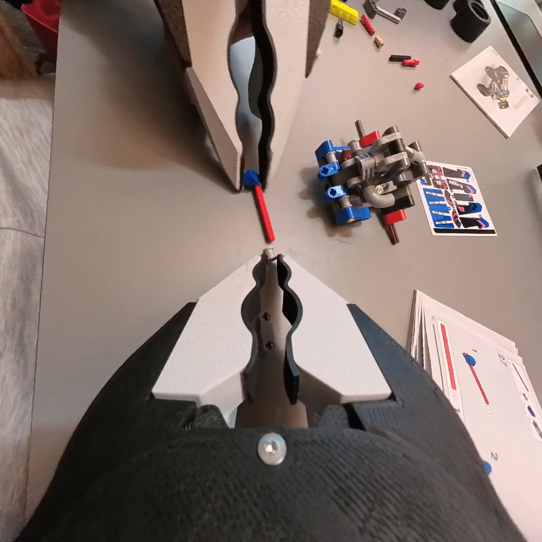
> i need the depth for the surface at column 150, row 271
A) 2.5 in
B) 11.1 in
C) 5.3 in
C
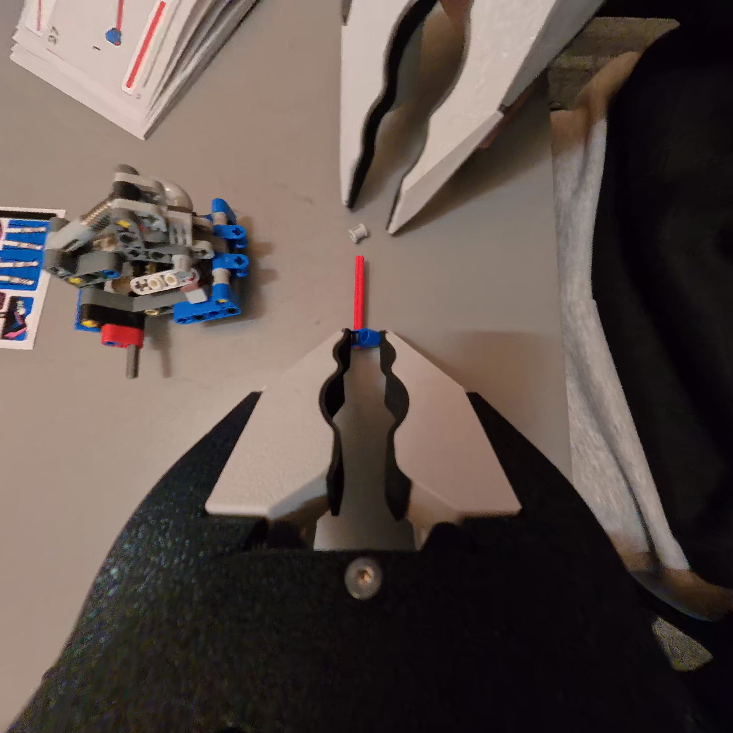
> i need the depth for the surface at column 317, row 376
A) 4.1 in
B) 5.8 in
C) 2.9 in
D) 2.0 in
A
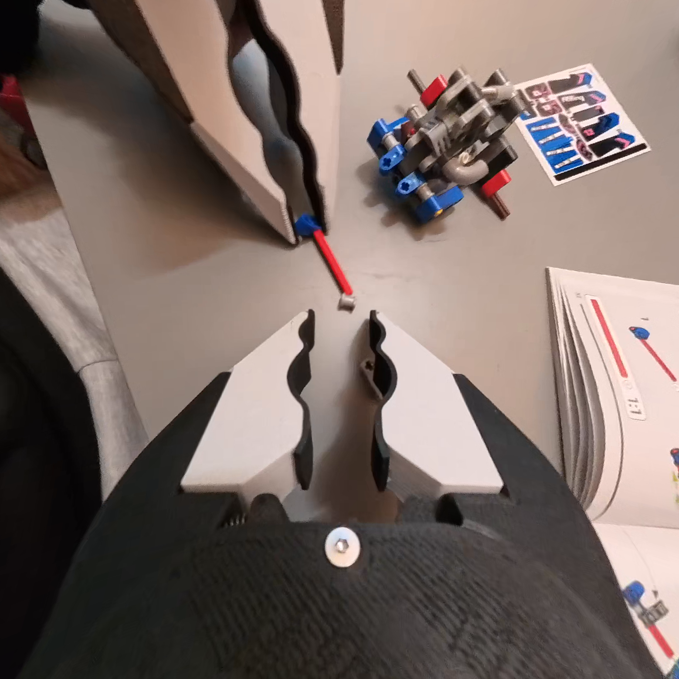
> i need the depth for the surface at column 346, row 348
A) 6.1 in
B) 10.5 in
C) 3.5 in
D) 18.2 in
A
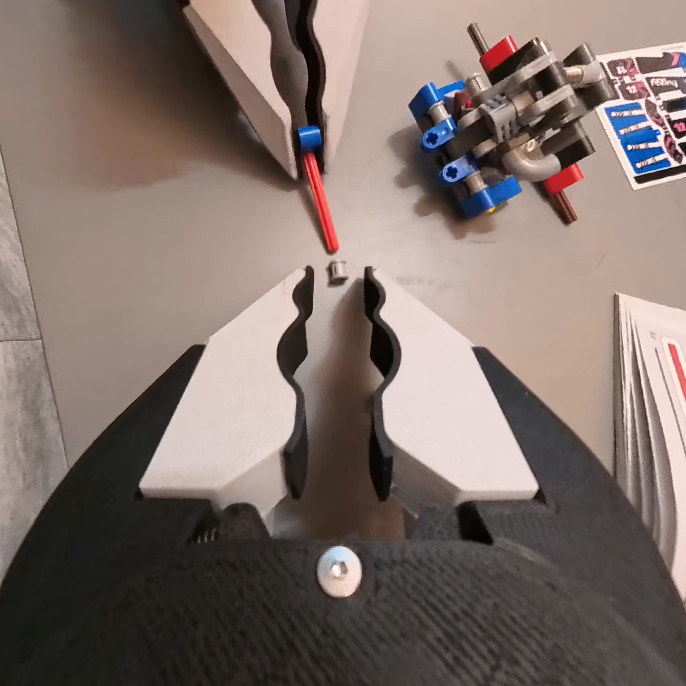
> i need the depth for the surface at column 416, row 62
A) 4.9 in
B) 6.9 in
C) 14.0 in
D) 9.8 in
B
